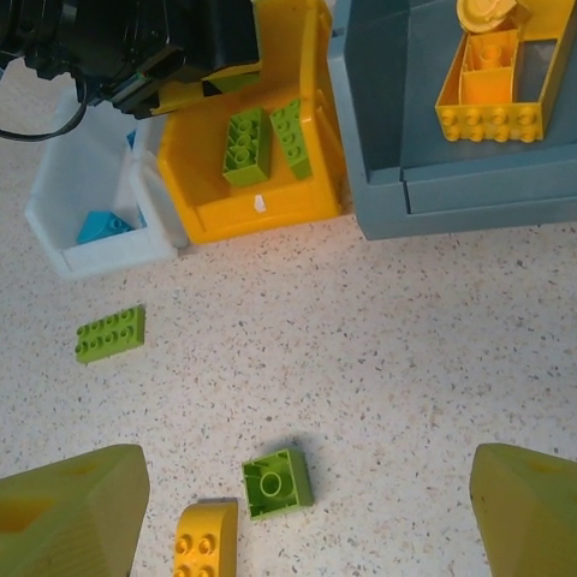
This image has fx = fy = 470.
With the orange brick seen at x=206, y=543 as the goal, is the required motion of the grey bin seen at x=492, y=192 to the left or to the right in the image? left
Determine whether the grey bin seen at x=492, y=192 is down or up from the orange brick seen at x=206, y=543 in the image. up
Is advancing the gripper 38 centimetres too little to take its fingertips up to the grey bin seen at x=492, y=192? nope
